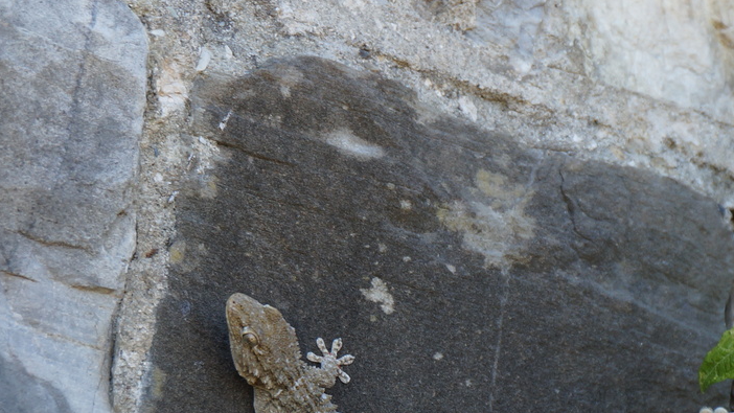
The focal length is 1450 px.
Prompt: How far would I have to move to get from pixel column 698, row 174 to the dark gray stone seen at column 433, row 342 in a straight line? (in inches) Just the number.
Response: 5.8

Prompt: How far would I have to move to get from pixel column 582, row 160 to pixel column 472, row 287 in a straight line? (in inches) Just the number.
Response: 3.0

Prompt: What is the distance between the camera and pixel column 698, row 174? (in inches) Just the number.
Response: 23.6

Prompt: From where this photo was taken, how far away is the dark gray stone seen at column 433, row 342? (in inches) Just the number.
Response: 21.2

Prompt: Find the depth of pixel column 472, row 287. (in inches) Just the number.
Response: 21.5

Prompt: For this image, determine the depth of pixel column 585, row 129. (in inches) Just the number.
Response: 22.9

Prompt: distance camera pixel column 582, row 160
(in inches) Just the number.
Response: 22.7

